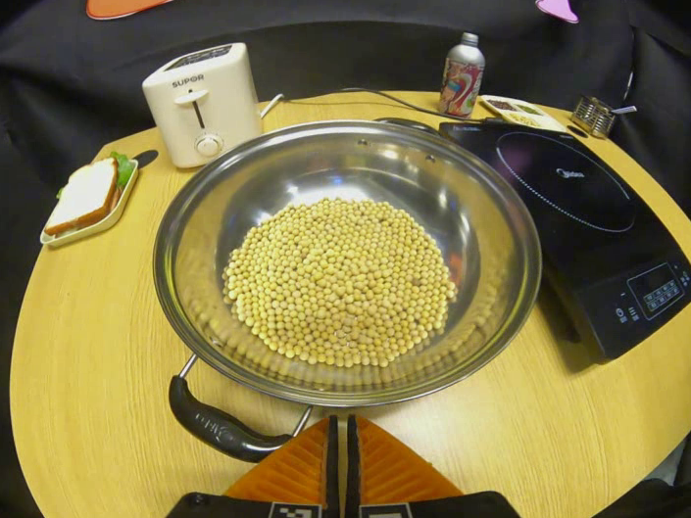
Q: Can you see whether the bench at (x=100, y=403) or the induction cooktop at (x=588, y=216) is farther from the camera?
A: the induction cooktop
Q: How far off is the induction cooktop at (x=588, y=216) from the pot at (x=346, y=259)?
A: ~25.0 cm
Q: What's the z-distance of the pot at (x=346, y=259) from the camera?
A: ~25.6 cm
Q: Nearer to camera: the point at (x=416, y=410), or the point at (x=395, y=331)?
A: the point at (x=416, y=410)
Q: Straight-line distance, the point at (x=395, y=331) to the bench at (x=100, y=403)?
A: ~25.7 cm
